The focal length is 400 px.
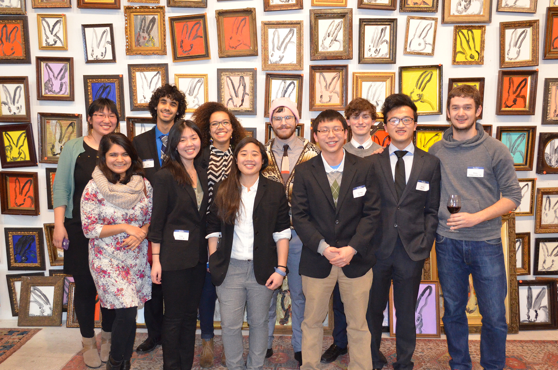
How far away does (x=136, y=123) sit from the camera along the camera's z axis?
13.8 feet

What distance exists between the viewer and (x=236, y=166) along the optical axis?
111 inches

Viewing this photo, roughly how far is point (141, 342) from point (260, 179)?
2120mm

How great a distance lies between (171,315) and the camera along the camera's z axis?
283 cm

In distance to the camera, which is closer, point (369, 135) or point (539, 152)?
point (369, 135)

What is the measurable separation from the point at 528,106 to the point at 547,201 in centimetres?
100

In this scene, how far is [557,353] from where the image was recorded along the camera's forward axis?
359 centimetres

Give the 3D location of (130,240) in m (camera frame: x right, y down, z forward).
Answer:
(-1.05, 0.40, 2.82)

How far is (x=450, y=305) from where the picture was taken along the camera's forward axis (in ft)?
9.99

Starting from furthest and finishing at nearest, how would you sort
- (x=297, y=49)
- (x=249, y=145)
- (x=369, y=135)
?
(x=297, y=49) > (x=369, y=135) > (x=249, y=145)

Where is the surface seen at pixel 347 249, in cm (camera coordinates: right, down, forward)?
(46, 43, 272)

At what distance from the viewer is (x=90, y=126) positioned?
329 centimetres

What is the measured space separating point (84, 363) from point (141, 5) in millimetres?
3443

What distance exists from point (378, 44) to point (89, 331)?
12.4 ft

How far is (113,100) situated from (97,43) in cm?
59

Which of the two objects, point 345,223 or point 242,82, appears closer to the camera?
point 345,223

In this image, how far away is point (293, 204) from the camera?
2.88 m

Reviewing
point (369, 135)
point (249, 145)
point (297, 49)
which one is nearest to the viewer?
point (249, 145)

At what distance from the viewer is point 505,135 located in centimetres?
419

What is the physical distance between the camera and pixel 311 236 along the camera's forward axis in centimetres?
276

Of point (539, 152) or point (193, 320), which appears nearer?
point (193, 320)

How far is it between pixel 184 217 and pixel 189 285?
0.49 m

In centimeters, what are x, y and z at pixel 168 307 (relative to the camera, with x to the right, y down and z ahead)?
(-79, 87, 282)
